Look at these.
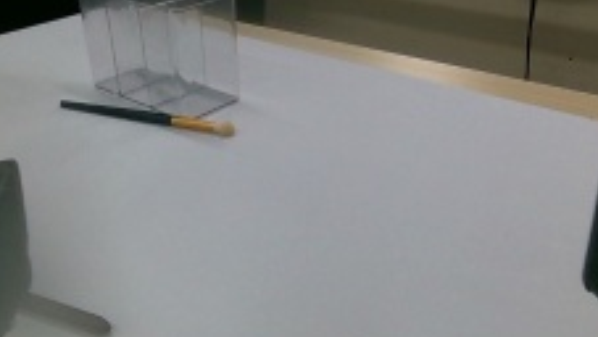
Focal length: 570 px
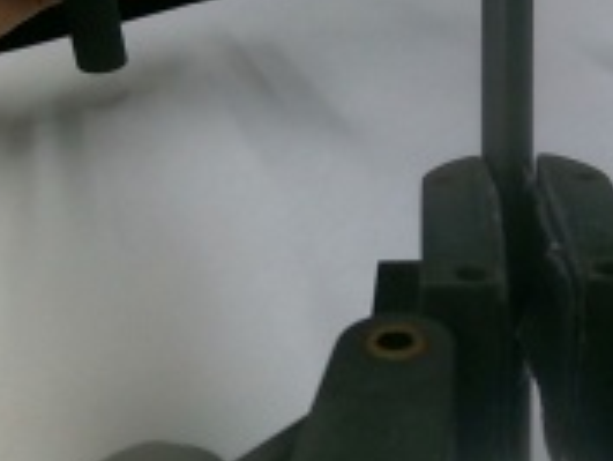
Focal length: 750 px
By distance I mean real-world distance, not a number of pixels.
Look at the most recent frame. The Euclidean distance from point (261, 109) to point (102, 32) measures 80 mm.
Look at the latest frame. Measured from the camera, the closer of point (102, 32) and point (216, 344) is point (216, 344).
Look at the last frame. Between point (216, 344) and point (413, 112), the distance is 142 mm.
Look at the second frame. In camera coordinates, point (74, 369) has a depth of 260 mm.
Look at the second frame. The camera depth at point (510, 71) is 103 mm.
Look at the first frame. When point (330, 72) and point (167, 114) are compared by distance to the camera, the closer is point (167, 114).
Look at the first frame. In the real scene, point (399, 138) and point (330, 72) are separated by 132 mm, point to point.
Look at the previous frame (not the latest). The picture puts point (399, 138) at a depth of 396 mm.
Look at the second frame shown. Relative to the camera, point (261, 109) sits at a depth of 368 mm.
